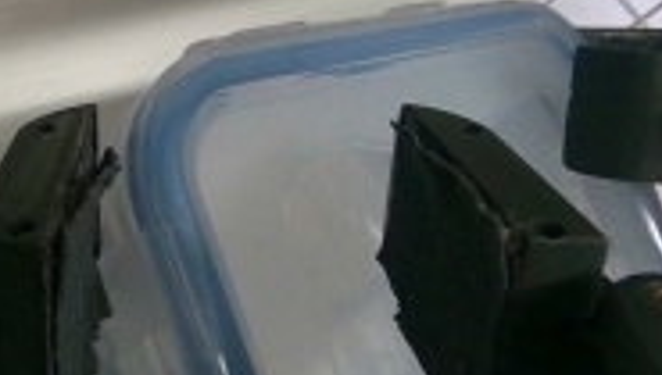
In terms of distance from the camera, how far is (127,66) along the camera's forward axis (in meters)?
0.176

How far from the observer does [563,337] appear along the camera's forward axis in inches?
3.11

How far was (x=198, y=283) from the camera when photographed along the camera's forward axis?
0.291ft

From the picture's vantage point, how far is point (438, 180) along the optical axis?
9.2 cm

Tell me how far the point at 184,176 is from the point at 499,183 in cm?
3.5

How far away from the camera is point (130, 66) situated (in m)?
0.176

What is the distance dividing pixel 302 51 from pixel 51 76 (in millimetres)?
67

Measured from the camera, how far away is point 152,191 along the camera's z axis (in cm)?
9.0

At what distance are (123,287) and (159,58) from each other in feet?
0.315

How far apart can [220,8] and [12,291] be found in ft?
0.477

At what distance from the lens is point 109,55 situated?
17.3 cm

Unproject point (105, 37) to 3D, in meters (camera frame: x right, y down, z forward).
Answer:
(-0.053, -0.035, 0.175)

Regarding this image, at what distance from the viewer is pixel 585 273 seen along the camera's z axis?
0.252ft

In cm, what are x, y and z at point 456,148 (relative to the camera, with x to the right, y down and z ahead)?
(1.3, -0.5, 9.1)
